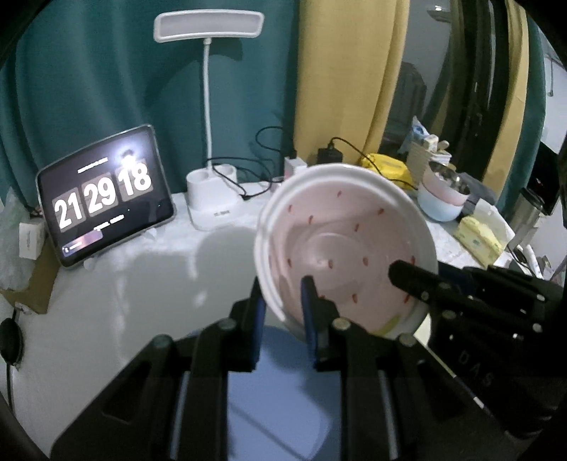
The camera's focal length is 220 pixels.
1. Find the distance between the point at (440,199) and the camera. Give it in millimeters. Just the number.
344
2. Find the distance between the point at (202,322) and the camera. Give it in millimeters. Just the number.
230
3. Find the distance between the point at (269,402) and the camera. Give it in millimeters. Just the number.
163
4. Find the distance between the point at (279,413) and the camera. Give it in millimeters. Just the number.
154
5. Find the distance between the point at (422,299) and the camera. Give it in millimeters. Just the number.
99
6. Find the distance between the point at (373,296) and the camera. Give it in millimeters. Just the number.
144
